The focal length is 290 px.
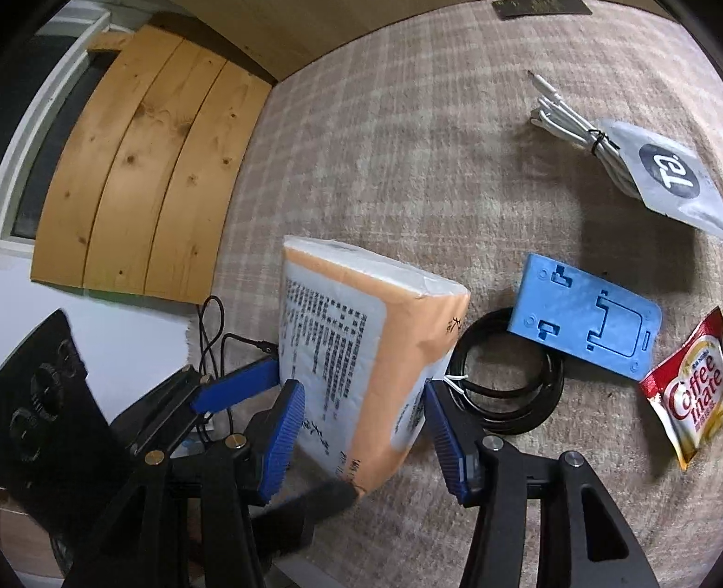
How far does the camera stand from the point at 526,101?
0.127m

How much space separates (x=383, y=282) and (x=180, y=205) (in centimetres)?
32.5

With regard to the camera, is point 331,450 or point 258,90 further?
point 258,90

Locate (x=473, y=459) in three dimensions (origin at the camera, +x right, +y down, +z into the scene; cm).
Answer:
(3.1, 4.5, 6.5)

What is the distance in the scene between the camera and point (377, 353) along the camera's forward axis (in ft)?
0.304

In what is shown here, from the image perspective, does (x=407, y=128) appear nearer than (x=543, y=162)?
No

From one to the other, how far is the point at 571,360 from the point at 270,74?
0.479 m

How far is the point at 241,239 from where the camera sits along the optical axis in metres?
0.298

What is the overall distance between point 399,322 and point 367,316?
0.45 inches

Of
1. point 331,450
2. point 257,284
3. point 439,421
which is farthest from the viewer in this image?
point 257,284

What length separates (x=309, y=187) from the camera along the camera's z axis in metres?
0.235

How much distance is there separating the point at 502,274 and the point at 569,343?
0.161ft

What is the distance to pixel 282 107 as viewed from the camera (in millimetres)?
307

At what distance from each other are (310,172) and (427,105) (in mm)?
117

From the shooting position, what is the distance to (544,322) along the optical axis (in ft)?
0.337

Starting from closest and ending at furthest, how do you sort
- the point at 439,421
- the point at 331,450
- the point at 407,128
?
the point at 439,421 → the point at 331,450 → the point at 407,128

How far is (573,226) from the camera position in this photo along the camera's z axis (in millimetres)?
110

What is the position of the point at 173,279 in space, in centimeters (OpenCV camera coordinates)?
(-23.0, -2.1, 29.8)

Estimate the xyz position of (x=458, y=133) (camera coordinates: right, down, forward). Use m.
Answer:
(0.061, -0.104, 0.155)

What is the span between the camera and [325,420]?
11.1 centimetres

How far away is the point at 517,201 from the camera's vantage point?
130 mm

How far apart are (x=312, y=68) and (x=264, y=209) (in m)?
0.216

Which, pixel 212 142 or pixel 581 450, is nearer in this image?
pixel 581 450
